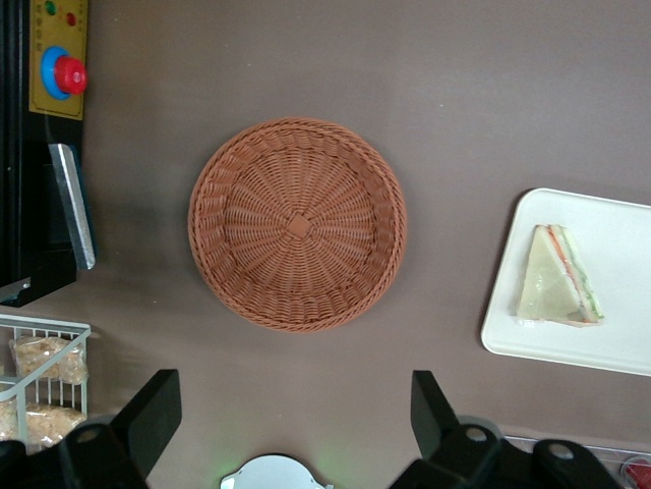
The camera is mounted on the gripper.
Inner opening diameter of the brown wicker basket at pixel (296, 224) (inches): 10.7
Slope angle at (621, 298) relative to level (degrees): 1
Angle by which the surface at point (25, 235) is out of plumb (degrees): 2
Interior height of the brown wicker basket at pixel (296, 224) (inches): 1.8
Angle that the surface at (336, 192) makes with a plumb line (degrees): 88
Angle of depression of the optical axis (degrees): 77
